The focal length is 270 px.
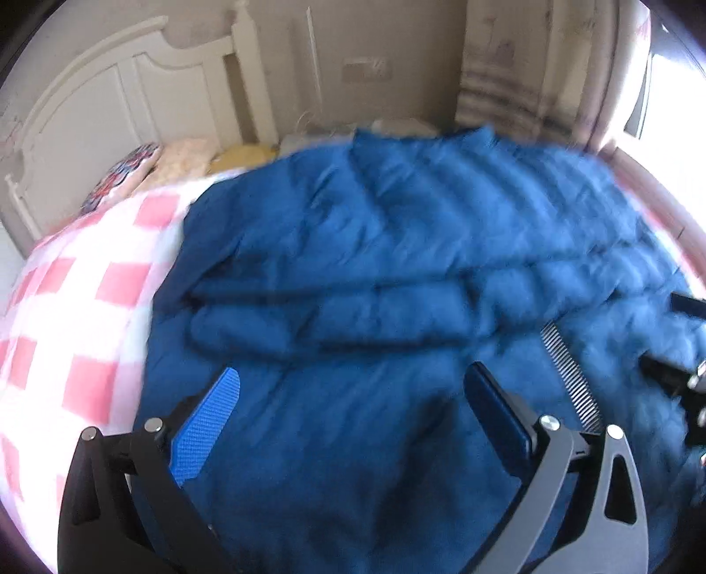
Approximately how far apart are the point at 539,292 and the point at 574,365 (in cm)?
4.5

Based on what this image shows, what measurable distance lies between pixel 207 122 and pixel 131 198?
0.68 metres

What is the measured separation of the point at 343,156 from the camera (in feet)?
0.63

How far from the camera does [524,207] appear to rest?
0.473ft

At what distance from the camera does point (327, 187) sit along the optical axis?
0.16 m

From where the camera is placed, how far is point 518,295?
0.12 m

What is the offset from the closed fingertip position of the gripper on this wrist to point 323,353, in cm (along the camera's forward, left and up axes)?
(0.4, 1.4, 0.4)

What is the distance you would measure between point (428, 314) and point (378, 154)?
13.3cm

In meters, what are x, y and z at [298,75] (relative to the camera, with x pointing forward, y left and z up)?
(0.691, 0.176, 0.726)

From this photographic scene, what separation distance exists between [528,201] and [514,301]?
0.08 meters

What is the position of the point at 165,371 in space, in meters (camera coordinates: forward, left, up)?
(0.136, 0.116, -0.049)

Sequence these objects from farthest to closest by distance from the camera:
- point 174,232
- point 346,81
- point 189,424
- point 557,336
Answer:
point 346,81, point 174,232, point 557,336, point 189,424

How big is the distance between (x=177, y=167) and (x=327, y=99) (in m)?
0.55

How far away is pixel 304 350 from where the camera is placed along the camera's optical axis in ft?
0.44

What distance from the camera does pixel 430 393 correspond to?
0.12 meters

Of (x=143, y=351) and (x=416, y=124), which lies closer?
(x=143, y=351)

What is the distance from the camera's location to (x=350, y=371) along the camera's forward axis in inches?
5.28

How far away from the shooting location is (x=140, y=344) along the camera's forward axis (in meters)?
0.17

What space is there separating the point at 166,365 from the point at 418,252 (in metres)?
0.16

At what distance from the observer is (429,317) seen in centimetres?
12.5

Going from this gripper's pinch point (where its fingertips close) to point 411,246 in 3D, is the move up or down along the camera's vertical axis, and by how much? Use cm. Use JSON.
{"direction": "up", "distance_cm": 5.8}

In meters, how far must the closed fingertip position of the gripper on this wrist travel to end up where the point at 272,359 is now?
0.04

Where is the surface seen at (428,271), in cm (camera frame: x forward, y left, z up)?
(13.0, -3.8, 1.0)

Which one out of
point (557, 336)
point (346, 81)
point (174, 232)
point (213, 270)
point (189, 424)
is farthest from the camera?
point (346, 81)

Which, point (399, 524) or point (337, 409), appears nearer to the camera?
point (399, 524)

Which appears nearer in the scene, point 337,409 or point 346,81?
point 337,409

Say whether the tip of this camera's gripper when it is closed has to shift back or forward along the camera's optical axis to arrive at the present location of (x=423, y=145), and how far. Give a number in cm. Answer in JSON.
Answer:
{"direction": "forward", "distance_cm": 7.1}
